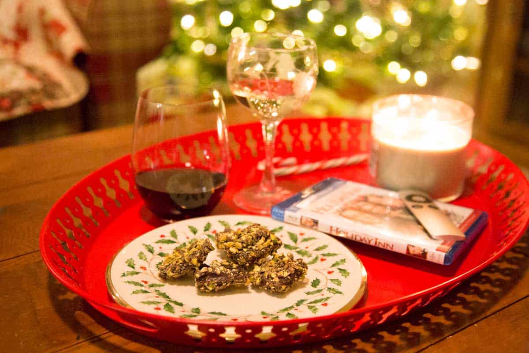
The white candle seen at (421, 144) is approximately twelve centimetres in width.
A ruler laid along the white plate seen at (237, 304) would read about twenty centimetres.
Ranking the white plate seen at (237, 304) and the glass stem seen at (269, 155) by depth, the farther comes out as the glass stem.
